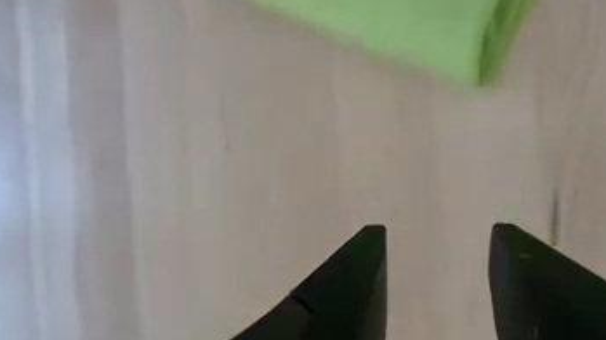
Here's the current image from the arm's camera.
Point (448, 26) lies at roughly 0.23 m from the camera.
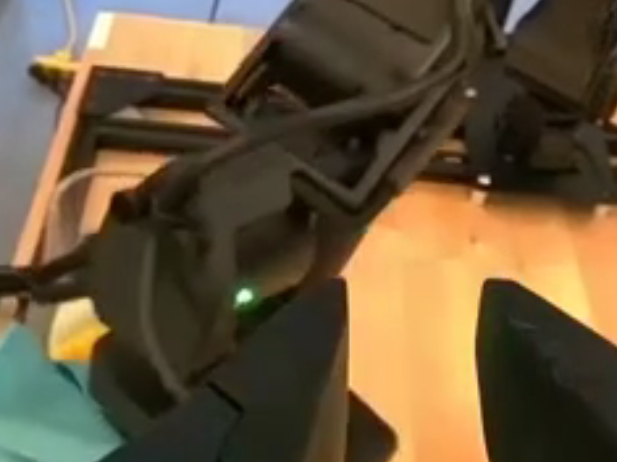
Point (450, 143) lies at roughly 0.72 m from the camera.
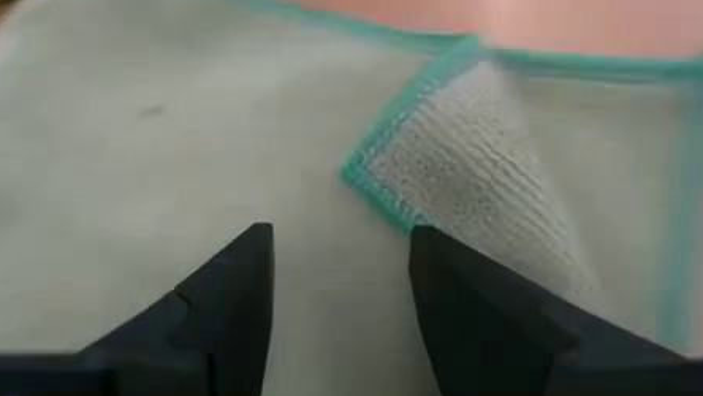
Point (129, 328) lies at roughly 0.06 m from the camera.
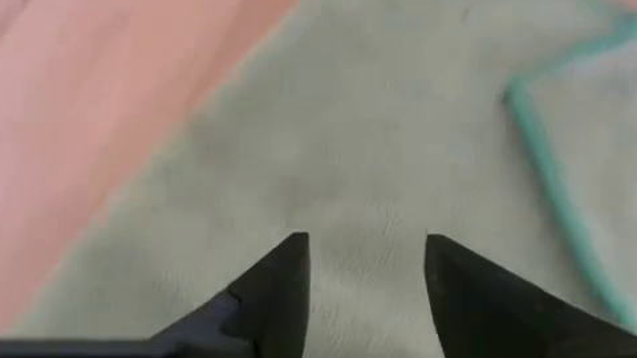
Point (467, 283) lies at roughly 0.08 m from the camera.
